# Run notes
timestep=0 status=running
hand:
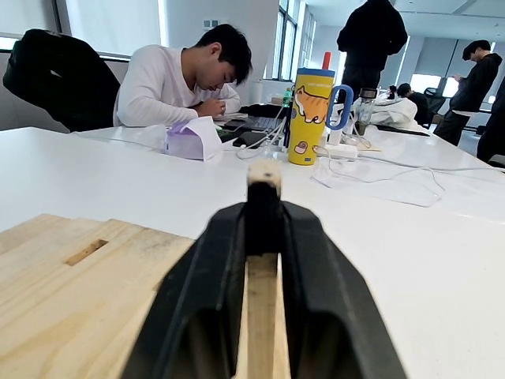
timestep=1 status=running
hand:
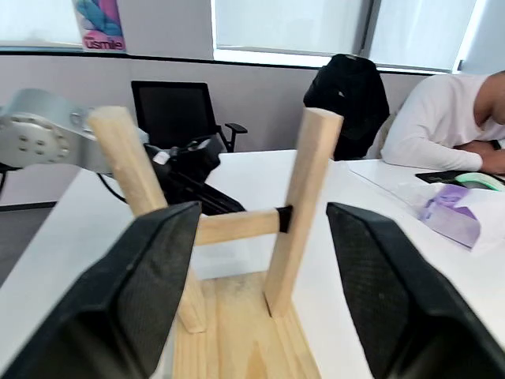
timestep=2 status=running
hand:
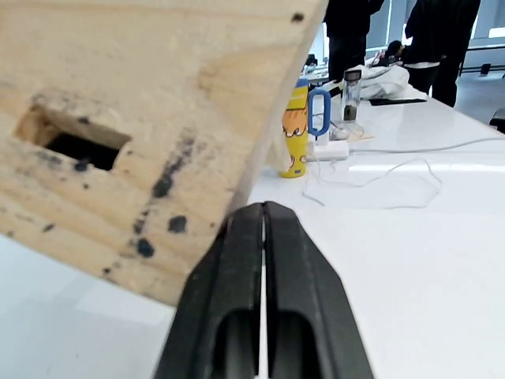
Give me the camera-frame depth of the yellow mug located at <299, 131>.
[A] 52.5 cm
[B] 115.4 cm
[A] 52.5 cm

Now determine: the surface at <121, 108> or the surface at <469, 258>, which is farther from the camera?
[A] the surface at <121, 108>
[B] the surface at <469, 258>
[B] the surface at <469, 258>

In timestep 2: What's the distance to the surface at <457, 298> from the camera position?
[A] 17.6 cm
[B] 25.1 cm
[B] 25.1 cm

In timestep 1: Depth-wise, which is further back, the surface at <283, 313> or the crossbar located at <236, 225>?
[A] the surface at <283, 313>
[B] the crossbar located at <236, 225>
[A] the surface at <283, 313>

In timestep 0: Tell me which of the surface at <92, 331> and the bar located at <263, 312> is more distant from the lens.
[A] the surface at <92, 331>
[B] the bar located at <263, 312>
[A] the surface at <92, 331>

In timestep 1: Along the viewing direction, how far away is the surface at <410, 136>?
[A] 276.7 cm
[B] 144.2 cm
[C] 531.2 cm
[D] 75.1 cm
[D] 75.1 cm

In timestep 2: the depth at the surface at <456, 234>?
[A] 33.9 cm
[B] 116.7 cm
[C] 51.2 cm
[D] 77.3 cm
[A] 33.9 cm

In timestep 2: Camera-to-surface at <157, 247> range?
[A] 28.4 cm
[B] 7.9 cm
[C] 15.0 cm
[B] 7.9 cm

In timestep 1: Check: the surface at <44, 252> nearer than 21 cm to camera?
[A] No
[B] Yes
[A] No

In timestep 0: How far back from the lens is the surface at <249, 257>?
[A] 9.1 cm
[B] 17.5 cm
[A] 9.1 cm

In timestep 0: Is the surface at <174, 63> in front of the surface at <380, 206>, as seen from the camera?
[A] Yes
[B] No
[B] No

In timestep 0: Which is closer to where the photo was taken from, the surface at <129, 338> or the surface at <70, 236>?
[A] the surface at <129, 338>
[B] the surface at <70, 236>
[A] the surface at <129, 338>

